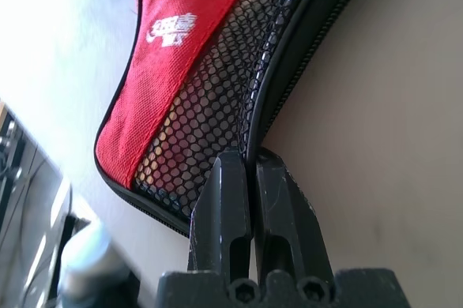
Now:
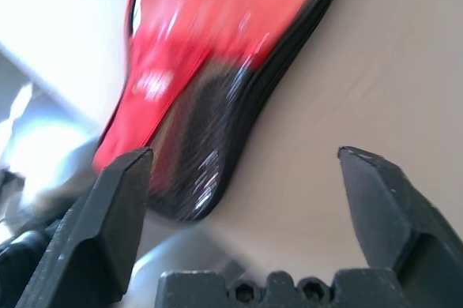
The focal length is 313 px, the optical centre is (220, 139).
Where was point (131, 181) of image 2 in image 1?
on the gripper
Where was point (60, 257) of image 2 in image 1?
on the gripper
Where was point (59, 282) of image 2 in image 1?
on the gripper
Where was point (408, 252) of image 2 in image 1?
on the gripper
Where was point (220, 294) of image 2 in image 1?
on the gripper
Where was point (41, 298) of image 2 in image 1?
on the gripper
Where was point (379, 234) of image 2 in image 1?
on the gripper
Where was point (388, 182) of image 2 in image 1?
on the gripper
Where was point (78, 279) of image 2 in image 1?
on the gripper
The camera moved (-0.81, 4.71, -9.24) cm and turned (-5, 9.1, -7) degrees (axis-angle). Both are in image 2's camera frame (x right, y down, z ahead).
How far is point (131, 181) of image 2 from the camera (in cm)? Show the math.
In image 1: it moves with the camera, so can't triangulate
Estimated depth ≈ 9.7 cm
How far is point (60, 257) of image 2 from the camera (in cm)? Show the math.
In image 1: it moves with the camera, so can't triangulate
Estimated depth ≈ 6.9 cm
